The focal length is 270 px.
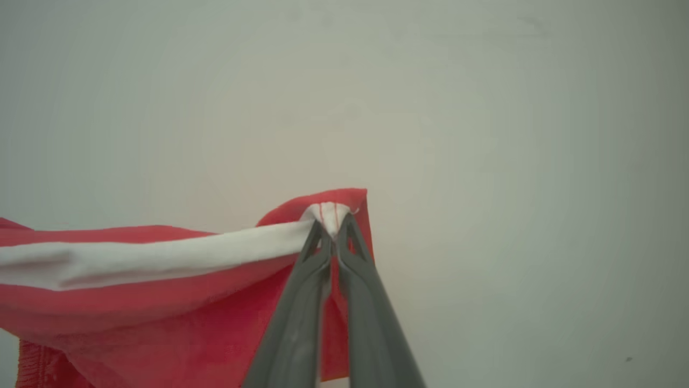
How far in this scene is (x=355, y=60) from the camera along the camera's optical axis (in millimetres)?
361

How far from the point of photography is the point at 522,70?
315 millimetres

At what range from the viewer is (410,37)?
1.146 ft

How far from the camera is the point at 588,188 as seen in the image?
1.016 ft

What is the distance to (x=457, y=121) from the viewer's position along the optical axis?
336mm

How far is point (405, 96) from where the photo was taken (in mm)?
348

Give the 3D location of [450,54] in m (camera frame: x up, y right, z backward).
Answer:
(0.208, 0.135, -0.333)

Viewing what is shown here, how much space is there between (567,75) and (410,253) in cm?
29.4

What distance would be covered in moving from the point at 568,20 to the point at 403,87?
0.21 meters

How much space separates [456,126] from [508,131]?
0.06 metres

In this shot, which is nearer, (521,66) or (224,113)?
(521,66)

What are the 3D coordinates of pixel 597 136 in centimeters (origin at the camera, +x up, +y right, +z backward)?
(9.7, 30.5, -30.6)

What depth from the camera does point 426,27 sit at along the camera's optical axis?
34.3 centimetres

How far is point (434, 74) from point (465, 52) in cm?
4.6

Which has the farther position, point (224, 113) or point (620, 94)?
point (224, 113)

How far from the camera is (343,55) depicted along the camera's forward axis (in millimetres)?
362

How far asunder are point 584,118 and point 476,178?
141 millimetres

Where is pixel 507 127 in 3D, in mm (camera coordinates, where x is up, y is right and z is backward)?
(111, 202, -325)

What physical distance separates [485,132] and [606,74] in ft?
0.50

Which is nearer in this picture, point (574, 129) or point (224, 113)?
point (574, 129)

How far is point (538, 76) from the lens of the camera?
312 mm
